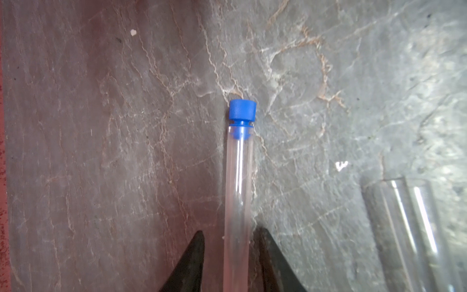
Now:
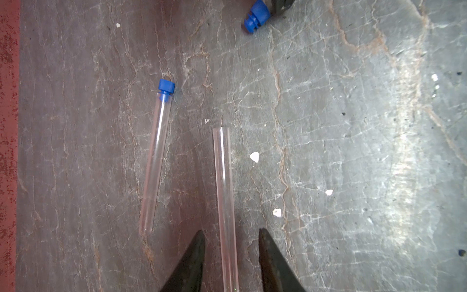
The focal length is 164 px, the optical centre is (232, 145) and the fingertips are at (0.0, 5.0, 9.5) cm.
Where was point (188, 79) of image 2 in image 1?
[281, 92]
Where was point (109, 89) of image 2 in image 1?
[130, 129]
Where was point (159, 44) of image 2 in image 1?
[211, 44]
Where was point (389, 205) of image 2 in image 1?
out of view
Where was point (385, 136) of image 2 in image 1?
out of view
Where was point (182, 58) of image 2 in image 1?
[261, 58]
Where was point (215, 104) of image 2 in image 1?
[357, 131]
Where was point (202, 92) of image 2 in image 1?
[319, 112]
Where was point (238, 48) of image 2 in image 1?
[396, 12]
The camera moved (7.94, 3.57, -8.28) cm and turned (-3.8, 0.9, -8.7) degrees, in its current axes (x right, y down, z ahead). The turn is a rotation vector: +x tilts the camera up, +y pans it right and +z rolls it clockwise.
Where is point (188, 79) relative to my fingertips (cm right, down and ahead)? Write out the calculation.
Same point in image 1: (281, 92)
Lens distortion: small
With the camera's turn undone = (281, 92) rotated by (3.8, -0.9, 8.7) degrees = (288, 88)
Parallax in x = 288 − 188 = 100 px
Pixels from centre = 288 − 232 = 56 px
Depth = (focal length × move right − pixels from centre × move ahead) ÷ parallax = (164 × 7.94 − 56 × (-8.28)) ÷ 100 = (1302.16 − (-463.68)) ÷ 100 = 1765.84 ÷ 100 = 17.7 cm
Right of the camera ≈ -4.7 cm
Down from the camera ≈ -6.6 cm
Offset = (right, down, depth) − fingertips = (-4.7, -6.6, 17.7) − (0.0, 5.0, 9.5) = (-4.7, -11.6, 8.2) cm
Between the fingers? no
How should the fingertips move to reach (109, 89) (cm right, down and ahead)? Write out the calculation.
Same point in image 1: (130, 129)
Lens distortion: small
With the camera's turn undone = (130, 129) rotated by (3.8, -0.9, 8.7) degrees = (130, 102)
Parallax in x = 130 − 109 = 21 px
Pixels from centre = 130 − 232 = -102 px
Depth = (focal length × move right − pixels from centre × move ahead) ÷ parallax = (164 × 7.94 − (-102) × (-8.28)) ÷ 21 = (1302.16 − 844.56) ÷ 21 = 457.6 ÷ 21 = 21.8 cm
Right of the camera ≈ -16.4 cm
Down from the camera ≈ -6.9 cm
Offset = (right, down, depth) − fingertips = (-16.4, -6.9, 21.8) − (0.0, 5.0, 9.5) = (-16.4, -11.9, 12.3) cm
Between the fingers? no
